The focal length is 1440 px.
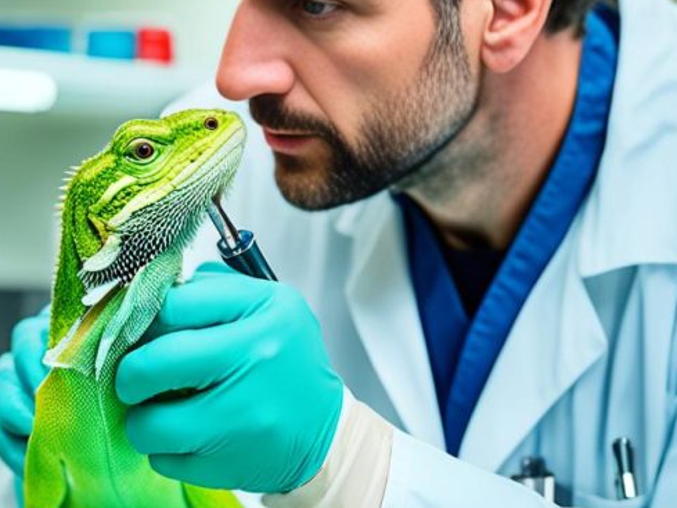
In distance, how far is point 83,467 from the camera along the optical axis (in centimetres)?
120

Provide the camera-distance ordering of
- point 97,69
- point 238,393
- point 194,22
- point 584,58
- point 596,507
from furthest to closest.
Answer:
point 194,22, point 97,69, point 584,58, point 596,507, point 238,393

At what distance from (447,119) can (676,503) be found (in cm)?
53

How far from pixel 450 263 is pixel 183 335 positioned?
83cm

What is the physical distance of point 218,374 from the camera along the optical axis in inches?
44.8

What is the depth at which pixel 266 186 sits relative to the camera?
1.93 meters

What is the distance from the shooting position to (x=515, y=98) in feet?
5.96

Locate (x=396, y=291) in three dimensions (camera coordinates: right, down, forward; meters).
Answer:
(0.07, 0.05, 1.78)

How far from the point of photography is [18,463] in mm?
1432

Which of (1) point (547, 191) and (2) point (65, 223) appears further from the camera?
(1) point (547, 191)

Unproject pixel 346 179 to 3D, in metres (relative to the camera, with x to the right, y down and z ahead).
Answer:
(0.01, -0.08, 1.62)

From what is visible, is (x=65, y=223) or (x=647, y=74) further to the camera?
(x=647, y=74)

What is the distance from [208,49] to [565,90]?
155cm

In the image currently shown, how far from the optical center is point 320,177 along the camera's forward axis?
1615mm

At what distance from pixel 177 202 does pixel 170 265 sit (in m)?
0.06

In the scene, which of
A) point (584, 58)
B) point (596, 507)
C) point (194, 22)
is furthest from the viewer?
point (194, 22)

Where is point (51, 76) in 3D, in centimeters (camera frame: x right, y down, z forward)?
(-54, -33, 269)

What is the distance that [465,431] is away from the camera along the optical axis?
169cm

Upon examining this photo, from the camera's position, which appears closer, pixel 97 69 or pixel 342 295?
pixel 342 295

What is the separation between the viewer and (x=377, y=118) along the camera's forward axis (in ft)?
5.32

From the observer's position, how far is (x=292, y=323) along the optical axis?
3.87 ft

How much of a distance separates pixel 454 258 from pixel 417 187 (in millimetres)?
157

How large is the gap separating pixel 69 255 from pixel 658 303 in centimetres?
74
